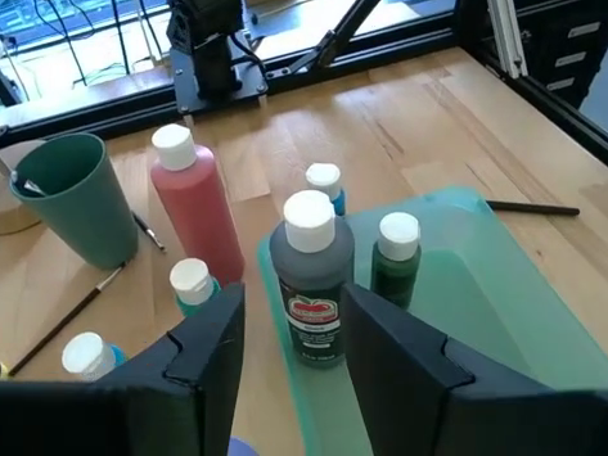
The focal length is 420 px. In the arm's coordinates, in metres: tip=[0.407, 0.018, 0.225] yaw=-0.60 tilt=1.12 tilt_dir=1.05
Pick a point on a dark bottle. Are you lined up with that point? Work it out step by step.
Dark bottle: pixel (312, 283)
Spot straight below the gripper: below the image
Gap right in the image ≈ 0.006 m
Gap up in the image ≈ 0.078 m
Image right, in the arm's axes = (cos(yaw), sin(yaw)) = (cos(-0.60), sin(-0.60)) = (0.825, -0.565)
Image up, in the arm's axes = (-sin(yaw), cos(yaw)) = (0.565, 0.825)
Move = gap right · image right + gap up · image up = 0.006 · (0.825, -0.565) + 0.078 · (0.565, 0.825) = (0.049, 0.061) m
New position = tip + move = (0.407, 0.018) + (0.049, 0.061) = (0.456, 0.079) m
Length of the move = √(0.049² + 0.061²) = 0.078 m
Lined up (within 0.02 m)? 0.078 ≥ 0.02, so no
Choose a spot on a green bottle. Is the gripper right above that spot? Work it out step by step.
Green bottle: pixel (396, 256)
Spot straight below the gripper: below the image
Gap right in the image ≈ 0.065 m
Gap up in the image ≈ 0.123 m
Image right, in the arm's axes = (cos(yaw), sin(yaw)) = (cos(-0.60), sin(-0.60)) = (0.825, -0.565)
Image up, in the arm's axes = (-sin(yaw), cos(yaw)) = (0.565, 0.825)
Move = gap right · image right + gap up · image up = 0.065 · (0.825, -0.565) + 0.123 · (0.565, 0.825) = (0.123, 0.065) m
New position = tip + move = (0.407, 0.018) + (0.123, 0.065) = (0.530, 0.083) m
Length of the move = √(0.123² + 0.065²) = 0.139 m
Lined up (within 0.02 m)? 0.139 ≥ 0.02, so no
